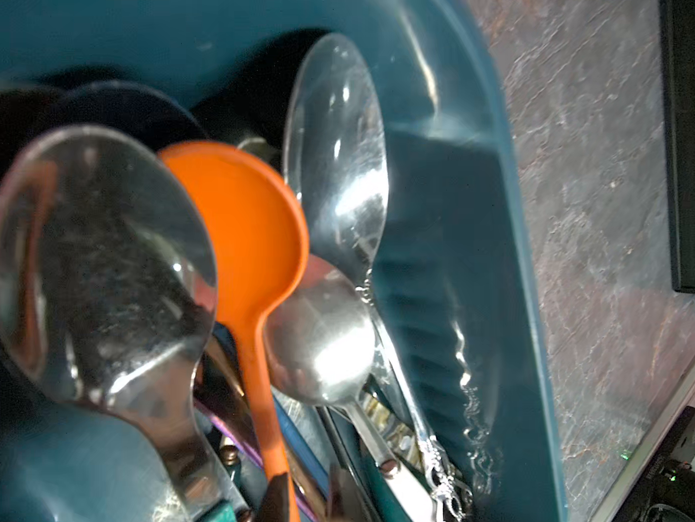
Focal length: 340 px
### The metal spoon seen at (335, 155) — how far ahead of the fingertips along the approach axis?
35 millimeters.

### Estimate how far the metal spoon seen at (335, 155) sits to the left or right of the gripper tips.
Right: 7 millimeters.

